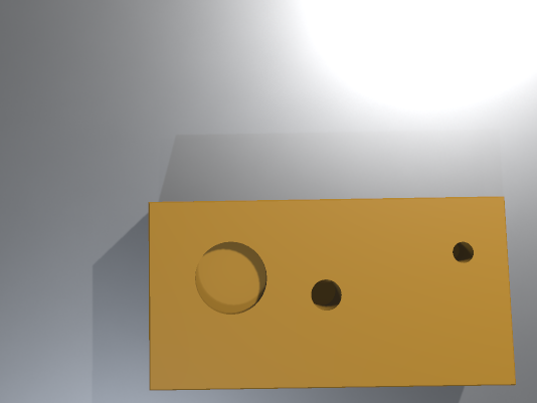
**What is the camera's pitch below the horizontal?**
About 86°

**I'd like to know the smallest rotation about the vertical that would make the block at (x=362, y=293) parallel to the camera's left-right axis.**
About 1°

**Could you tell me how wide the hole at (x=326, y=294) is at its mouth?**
About 1 centimetre

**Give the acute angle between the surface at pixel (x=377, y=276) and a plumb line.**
About 90°

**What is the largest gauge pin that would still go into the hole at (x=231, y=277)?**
About 3 centimetres

